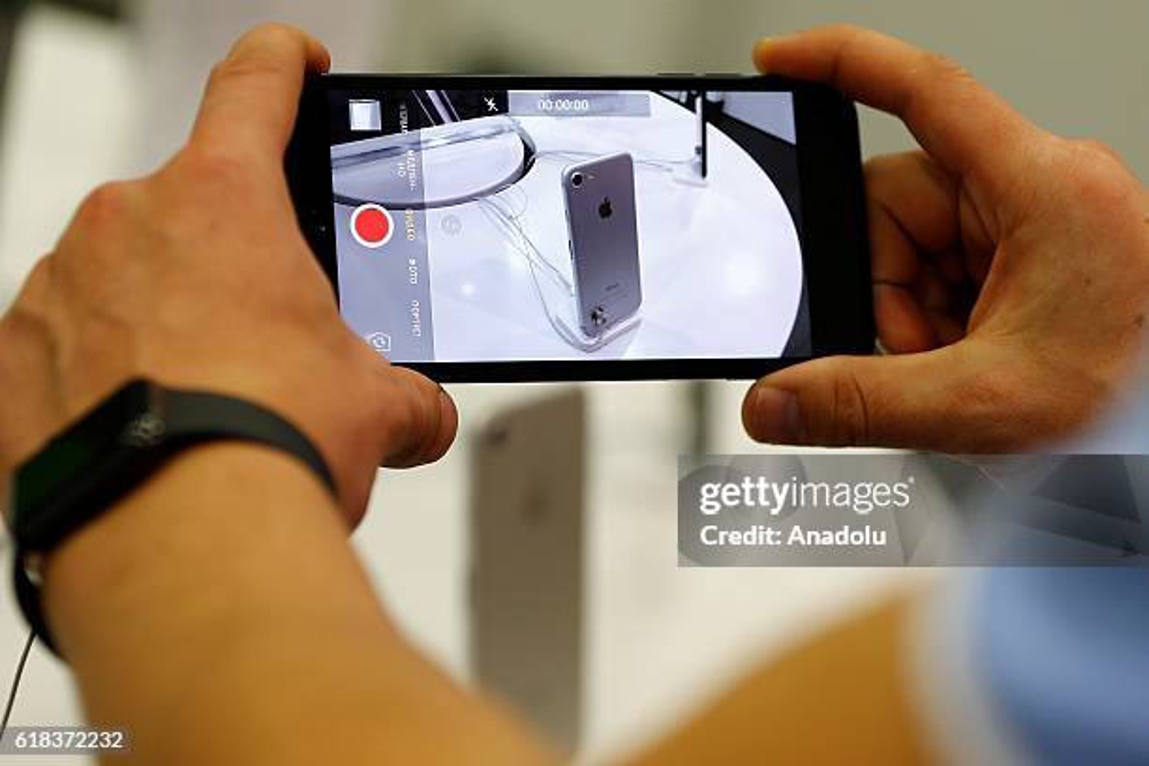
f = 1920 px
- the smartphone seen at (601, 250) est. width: 6.8 cm.
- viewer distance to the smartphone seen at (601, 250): 45.1 cm.
